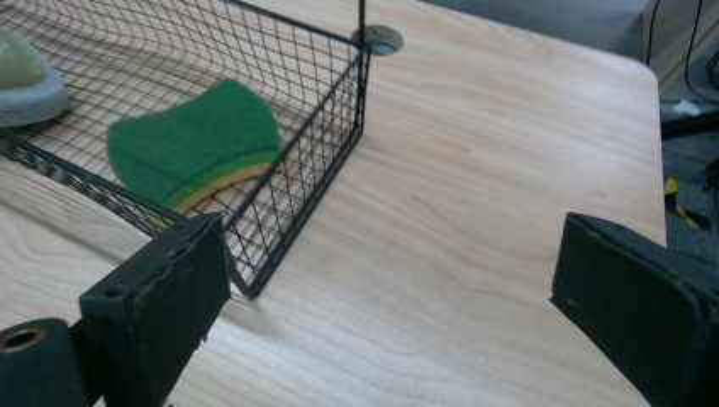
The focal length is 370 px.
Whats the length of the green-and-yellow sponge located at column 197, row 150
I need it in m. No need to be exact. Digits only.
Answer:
0.10
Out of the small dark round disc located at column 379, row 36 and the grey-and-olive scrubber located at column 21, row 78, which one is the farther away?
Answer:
small dark round disc
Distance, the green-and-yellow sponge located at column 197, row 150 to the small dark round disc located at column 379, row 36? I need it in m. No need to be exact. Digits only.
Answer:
0.21
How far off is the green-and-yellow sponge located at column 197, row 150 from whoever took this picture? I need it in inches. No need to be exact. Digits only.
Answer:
9
